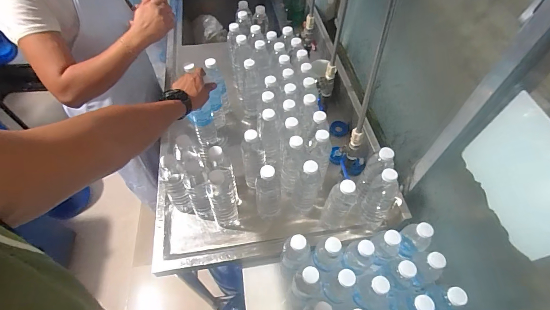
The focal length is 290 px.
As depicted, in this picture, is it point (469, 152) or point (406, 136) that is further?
point (406, 136)

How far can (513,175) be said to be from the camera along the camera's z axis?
47.0 cm

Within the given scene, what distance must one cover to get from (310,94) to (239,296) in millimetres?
893

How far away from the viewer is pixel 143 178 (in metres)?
1.253

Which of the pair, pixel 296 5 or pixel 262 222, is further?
pixel 296 5

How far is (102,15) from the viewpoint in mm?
827

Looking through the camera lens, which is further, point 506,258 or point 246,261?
point 246,261

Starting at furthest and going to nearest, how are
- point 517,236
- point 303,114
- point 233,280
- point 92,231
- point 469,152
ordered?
point 92,231, point 233,280, point 303,114, point 469,152, point 517,236

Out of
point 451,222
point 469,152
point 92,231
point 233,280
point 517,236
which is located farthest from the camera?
point 92,231

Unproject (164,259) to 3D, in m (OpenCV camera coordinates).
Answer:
(-0.273, 0.257, 0.725)

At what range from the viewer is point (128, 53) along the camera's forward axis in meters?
0.727

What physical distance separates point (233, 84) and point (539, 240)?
928mm

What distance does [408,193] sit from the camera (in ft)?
2.403

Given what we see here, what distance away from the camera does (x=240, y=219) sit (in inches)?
31.00

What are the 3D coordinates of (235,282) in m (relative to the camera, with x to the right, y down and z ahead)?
(-0.161, 0.524, 1.205)

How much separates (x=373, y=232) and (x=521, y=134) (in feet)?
1.359

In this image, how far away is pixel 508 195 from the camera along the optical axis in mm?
479

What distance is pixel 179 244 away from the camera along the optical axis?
2.472 feet

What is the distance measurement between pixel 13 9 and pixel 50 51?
97mm

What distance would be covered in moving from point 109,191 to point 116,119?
1427mm

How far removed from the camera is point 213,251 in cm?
73.8

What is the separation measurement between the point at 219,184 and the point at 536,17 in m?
0.579

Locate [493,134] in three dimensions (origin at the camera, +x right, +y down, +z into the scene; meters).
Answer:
(0.366, -0.034, 0.491)
